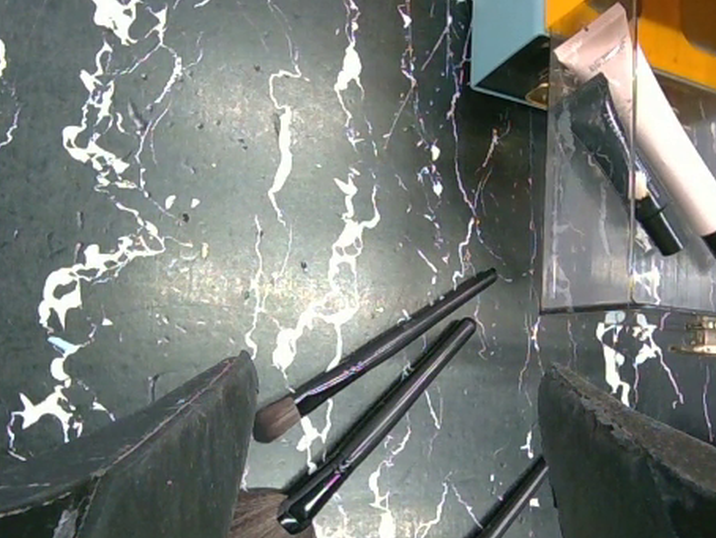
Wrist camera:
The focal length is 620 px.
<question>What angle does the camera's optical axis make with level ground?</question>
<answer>67°</answer>
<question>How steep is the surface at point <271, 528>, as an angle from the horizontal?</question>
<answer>8°</answer>
